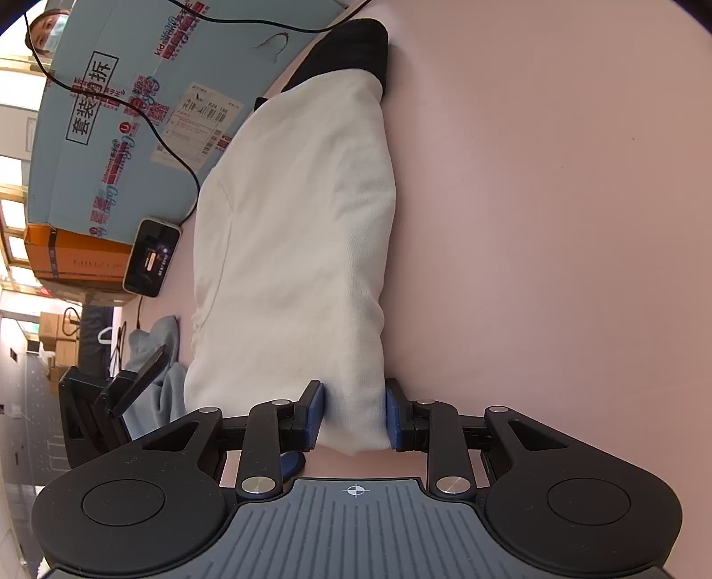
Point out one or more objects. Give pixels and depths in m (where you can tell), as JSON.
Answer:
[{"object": "pale pink bench", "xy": [534, 222], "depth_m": 0.124}, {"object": "black ribbed band", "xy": [351, 45]}]

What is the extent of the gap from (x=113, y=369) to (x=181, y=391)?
3.152 ft

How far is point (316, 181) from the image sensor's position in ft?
0.564

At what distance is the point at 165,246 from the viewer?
468 mm

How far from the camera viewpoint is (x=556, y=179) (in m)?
0.118

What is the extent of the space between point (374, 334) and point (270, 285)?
7.1 cm

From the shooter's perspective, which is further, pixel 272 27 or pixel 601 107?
pixel 272 27

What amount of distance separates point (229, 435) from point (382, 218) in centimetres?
12.3

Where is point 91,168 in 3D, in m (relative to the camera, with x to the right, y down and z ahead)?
(-0.360, -0.188, 0.314)

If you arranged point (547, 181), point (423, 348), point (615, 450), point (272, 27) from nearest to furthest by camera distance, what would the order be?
point (615, 450) < point (547, 181) < point (423, 348) < point (272, 27)

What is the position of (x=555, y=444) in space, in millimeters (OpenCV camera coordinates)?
(50, 35, 68)

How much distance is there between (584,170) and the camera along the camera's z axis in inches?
4.28

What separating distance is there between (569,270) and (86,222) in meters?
0.586

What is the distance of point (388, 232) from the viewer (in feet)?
0.550

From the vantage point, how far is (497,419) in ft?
0.273

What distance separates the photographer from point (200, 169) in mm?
397

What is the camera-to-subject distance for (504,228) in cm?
13.4
